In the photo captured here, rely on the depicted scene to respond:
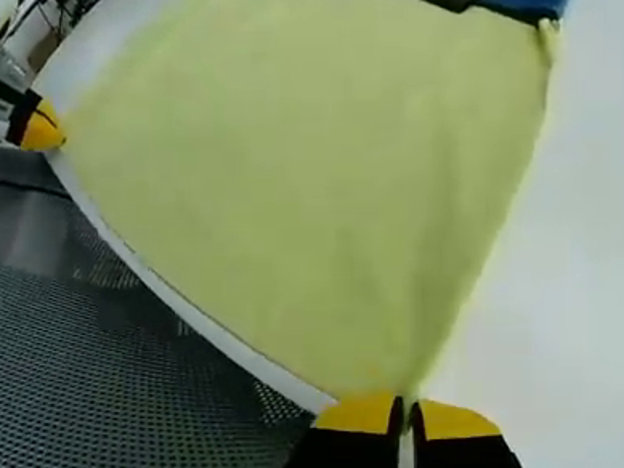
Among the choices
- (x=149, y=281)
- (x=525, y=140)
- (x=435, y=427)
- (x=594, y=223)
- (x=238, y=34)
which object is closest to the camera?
(x=435, y=427)

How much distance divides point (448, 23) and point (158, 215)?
205 millimetres

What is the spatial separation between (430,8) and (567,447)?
0.258 m

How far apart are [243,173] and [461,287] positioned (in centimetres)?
11.6

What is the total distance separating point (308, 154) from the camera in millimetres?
160

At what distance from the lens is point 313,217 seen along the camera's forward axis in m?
0.148

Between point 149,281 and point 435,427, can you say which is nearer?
point 435,427

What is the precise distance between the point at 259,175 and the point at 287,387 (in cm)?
9.8

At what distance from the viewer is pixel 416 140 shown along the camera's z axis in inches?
5.78

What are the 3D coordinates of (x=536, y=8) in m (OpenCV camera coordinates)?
(0.140, -0.160, 0.156)

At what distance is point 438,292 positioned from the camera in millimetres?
123

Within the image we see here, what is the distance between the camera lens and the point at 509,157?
133 mm

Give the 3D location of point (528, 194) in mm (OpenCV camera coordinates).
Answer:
(94, -18, 126)

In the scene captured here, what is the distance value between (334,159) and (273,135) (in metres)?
0.038

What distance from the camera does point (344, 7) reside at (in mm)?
195

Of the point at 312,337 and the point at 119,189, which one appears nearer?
the point at 312,337

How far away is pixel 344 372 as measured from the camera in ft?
0.411

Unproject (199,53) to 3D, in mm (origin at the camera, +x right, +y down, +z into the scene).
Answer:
(-91, -130, 217)

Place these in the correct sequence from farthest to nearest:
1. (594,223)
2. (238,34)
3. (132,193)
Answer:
(238,34) → (132,193) → (594,223)

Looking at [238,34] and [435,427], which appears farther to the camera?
[238,34]

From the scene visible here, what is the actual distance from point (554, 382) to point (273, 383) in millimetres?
118

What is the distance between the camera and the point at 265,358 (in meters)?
0.139

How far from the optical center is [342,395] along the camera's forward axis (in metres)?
0.123
